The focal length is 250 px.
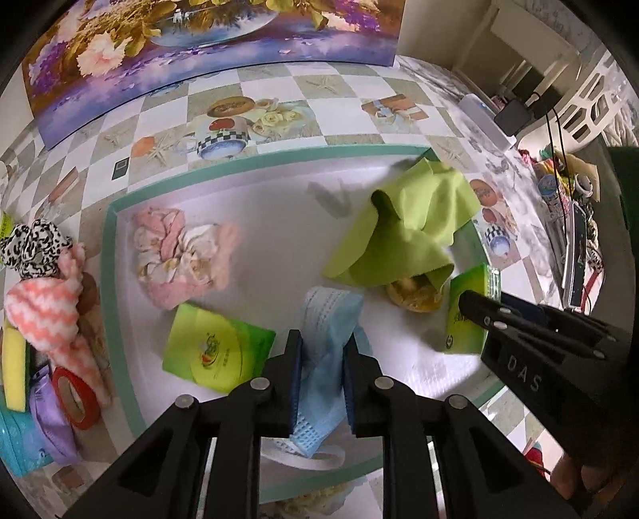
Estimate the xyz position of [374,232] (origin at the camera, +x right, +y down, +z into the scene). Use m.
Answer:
(0.040, -0.029, 0.168)

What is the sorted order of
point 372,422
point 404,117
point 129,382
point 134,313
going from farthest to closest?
point 404,117 → point 134,313 → point 129,382 → point 372,422

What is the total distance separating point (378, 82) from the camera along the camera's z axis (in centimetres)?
26.2

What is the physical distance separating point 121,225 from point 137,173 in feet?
0.215

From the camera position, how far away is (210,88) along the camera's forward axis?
0.711ft

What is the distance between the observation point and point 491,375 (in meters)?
0.177

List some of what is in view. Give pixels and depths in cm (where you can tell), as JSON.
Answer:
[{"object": "red tape roll", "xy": [76, 395]}, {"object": "lime-green cloth", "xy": [411, 223], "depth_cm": 17.1}, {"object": "flower painting", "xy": [199, 40]}, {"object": "leopard-print scrunchie", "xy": [32, 247]}, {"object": "purple packet", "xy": [52, 423]}, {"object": "pink-and-white striped towel", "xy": [44, 311]}]

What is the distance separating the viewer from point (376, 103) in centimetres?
24.6

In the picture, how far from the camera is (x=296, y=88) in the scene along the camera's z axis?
23.2 cm

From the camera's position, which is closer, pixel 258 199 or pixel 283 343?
pixel 283 343

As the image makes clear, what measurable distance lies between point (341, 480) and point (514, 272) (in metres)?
0.275

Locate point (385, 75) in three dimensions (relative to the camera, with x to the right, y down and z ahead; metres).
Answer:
(0.104, -0.305, 0.273)

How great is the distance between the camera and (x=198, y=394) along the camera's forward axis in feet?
0.463

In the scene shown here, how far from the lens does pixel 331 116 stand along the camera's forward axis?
22.6 cm

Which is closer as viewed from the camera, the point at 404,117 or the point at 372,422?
the point at 372,422

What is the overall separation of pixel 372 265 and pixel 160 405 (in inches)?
7.37

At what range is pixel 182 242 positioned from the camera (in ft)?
0.438

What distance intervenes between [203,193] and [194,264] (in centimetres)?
7.9
